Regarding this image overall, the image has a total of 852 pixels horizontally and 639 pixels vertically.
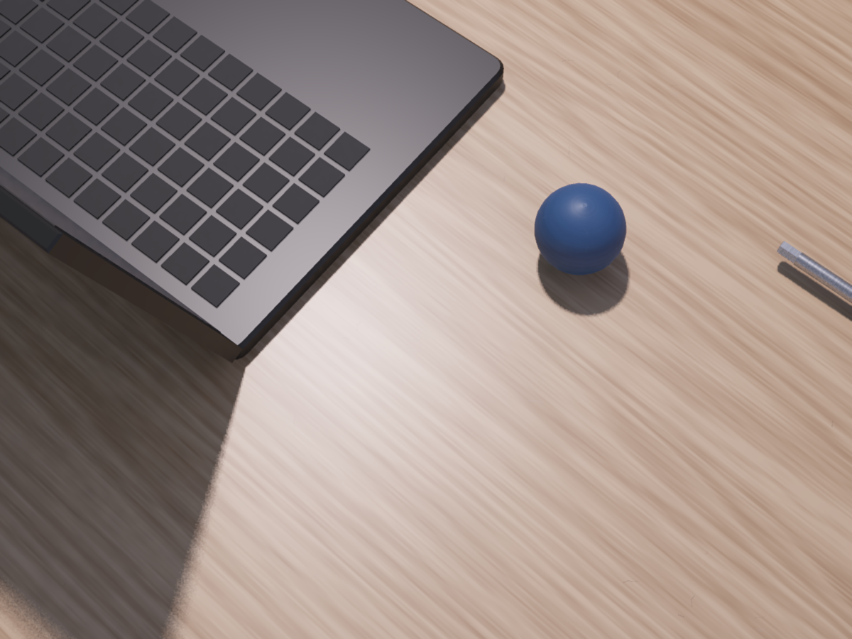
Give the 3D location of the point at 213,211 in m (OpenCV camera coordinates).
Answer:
(-0.101, -0.051, 0.673)

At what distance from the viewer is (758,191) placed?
693mm

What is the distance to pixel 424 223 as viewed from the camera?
0.684m

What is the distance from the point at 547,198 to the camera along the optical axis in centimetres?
65.4

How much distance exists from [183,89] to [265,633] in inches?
10.84

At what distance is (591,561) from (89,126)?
321 mm

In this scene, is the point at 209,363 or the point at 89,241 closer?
the point at 89,241

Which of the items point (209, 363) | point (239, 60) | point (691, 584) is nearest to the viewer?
point (691, 584)

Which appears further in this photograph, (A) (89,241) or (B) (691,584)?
(B) (691,584)

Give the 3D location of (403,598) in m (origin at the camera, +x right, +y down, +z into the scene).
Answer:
(-0.009, 0.118, 0.600)

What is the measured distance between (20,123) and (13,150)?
0.016m

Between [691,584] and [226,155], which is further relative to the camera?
[226,155]

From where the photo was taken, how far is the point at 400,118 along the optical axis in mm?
698

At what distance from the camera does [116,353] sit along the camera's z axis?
65.2cm

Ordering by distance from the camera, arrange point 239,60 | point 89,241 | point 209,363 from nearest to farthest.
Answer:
point 89,241 → point 209,363 → point 239,60

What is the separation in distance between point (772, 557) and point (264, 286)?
0.845ft

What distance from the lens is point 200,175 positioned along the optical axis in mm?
682

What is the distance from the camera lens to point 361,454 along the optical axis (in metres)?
0.630

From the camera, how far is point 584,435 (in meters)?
0.635

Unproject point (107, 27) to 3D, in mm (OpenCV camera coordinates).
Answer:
(-163, -149, 722)

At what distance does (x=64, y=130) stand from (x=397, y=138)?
0.534ft

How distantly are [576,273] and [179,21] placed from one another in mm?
245

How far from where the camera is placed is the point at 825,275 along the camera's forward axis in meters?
0.657
